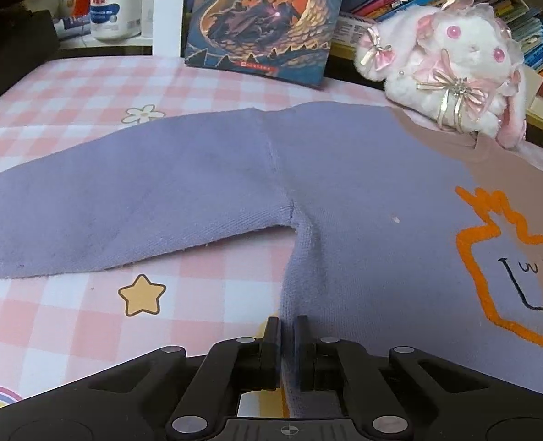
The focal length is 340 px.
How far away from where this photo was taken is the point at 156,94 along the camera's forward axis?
322mm

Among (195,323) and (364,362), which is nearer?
(364,362)

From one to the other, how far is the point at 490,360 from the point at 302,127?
0.227 meters

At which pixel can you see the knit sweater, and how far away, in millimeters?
(373, 210), 233 millimeters

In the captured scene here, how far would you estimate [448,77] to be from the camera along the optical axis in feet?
1.119

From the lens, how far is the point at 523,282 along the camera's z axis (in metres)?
0.208

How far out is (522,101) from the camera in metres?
0.340

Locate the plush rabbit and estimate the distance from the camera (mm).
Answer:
(451, 63), 336 mm

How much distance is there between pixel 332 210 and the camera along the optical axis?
0.223m

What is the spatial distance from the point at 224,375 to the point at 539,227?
33.5 centimetres

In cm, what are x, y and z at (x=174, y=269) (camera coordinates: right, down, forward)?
(-5.4, 2.7, 18.5)

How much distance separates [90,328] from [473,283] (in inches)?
9.27

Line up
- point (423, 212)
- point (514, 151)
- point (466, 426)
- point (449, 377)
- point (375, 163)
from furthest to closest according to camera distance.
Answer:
point (514, 151)
point (375, 163)
point (423, 212)
point (449, 377)
point (466, 426)

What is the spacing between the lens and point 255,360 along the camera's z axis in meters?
0.097

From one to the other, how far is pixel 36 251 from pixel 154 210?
80mm

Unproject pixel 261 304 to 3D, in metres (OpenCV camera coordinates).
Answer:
(-0.005, 0.045, 0.178)

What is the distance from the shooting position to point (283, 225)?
0.653 feet

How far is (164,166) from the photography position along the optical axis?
226 millimetres

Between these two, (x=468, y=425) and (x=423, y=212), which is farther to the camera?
(x=423, y=212)
